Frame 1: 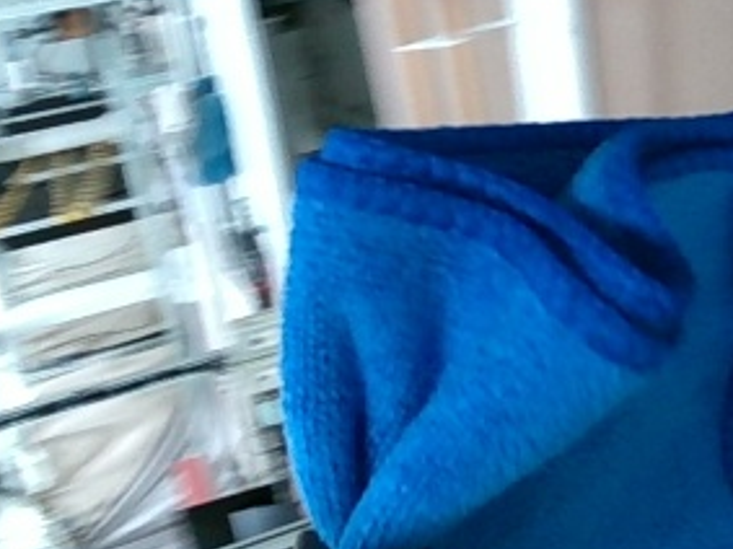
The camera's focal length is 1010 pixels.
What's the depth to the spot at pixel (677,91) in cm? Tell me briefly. 69.6 cm, roughly.
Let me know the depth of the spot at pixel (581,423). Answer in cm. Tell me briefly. Its depth is about 13.9 cm.
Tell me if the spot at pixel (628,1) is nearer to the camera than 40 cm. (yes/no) no
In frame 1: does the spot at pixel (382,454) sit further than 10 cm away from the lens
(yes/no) yes
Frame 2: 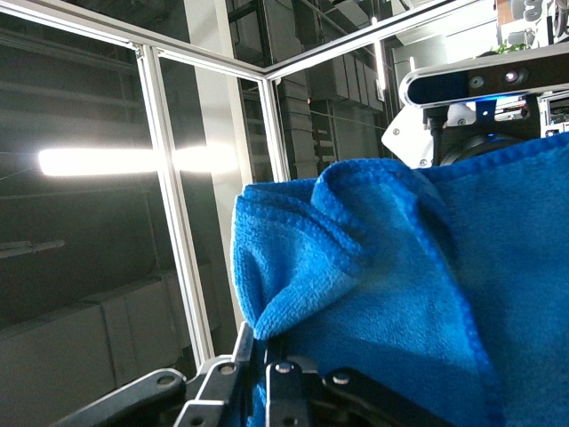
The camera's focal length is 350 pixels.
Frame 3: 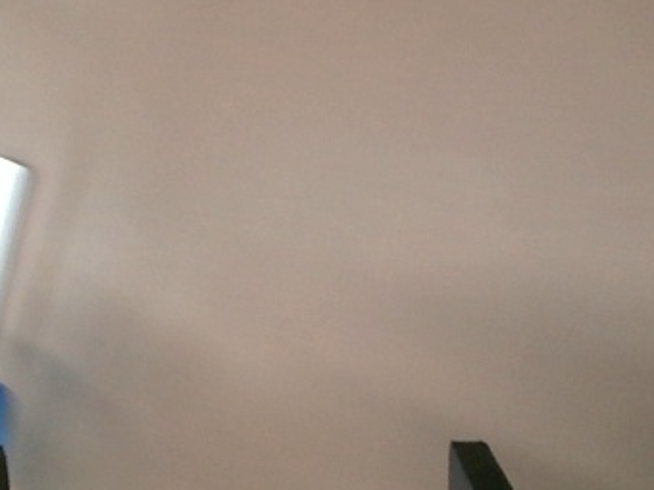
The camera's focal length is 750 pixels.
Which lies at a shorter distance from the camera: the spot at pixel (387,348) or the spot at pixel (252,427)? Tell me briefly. The spot at pixel (387,348) is closer.
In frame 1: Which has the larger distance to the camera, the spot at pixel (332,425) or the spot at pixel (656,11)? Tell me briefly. The spot at pixel (656,11) is the more distant one.
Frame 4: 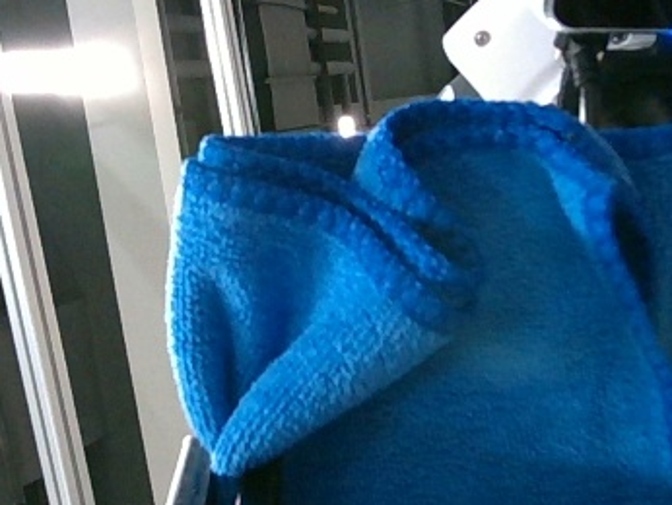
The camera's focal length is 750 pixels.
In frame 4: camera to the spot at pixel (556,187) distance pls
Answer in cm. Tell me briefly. Approximately 15.4 cm.
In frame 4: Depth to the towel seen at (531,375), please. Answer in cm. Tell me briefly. Roughly 14.8 cm from the viewpoint.
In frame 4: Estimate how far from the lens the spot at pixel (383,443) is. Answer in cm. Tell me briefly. Approximately 14.7 cm.
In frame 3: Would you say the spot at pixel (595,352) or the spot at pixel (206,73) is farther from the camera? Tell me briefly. The spot at pixel (206,73) is further.
